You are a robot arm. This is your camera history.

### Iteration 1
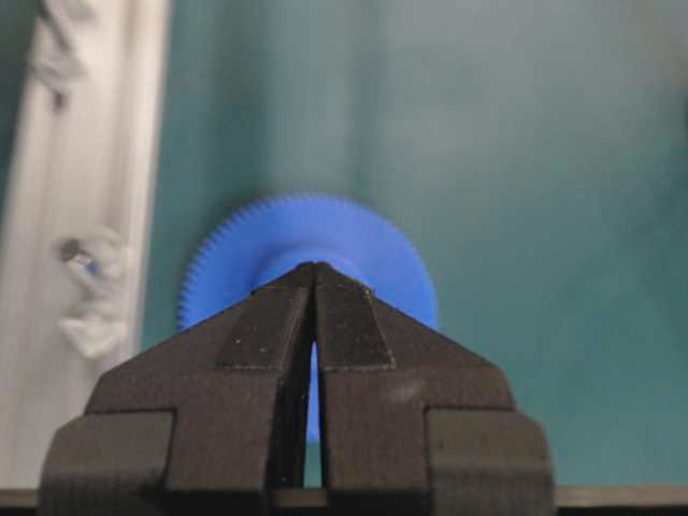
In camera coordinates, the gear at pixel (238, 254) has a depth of 0.342 m.

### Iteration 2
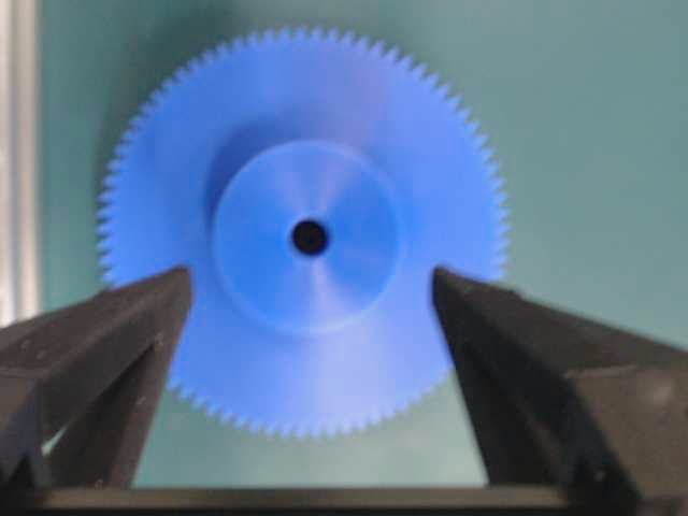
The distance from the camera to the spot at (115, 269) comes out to 0.214 m.
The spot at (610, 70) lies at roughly 0.243 m from the camera.
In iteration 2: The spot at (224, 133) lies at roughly 0.218 m from the camera.
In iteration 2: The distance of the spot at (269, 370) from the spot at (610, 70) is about 0.159 m.
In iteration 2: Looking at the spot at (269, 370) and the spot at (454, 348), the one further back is the spot at (269, 370).
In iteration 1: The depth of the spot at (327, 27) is 0.419 m.
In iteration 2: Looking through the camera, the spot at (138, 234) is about 0.215 m away.
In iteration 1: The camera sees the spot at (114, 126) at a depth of 0.345 m.
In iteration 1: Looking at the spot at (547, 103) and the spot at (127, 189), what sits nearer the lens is the spot at (127, 189).
